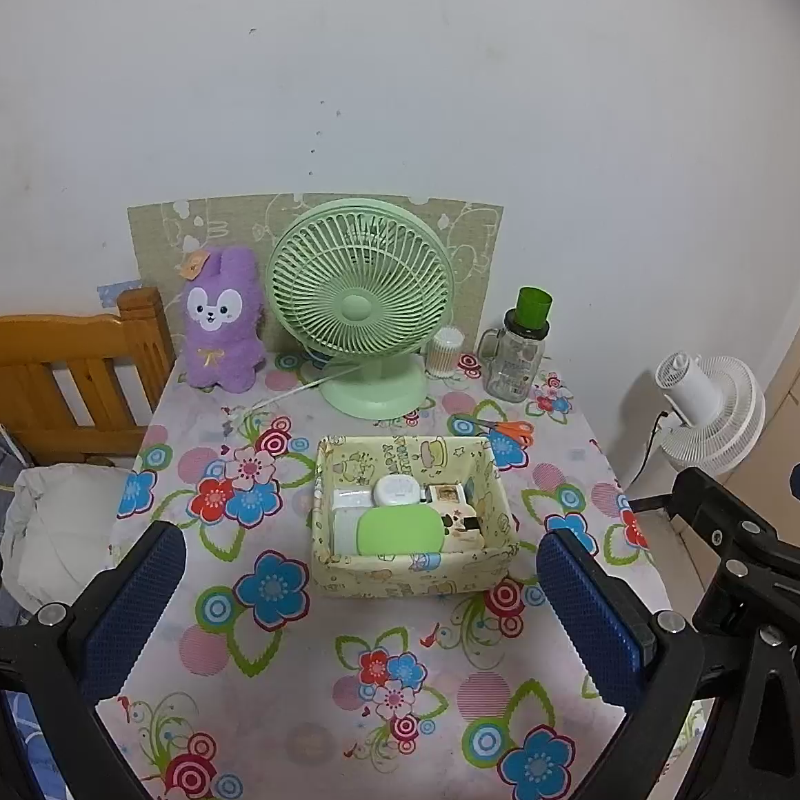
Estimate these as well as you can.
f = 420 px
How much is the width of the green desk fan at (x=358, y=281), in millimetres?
215
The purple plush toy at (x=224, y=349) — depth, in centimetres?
62.4
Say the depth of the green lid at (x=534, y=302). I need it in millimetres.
580
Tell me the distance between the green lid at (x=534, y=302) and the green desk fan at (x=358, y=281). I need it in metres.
0.297
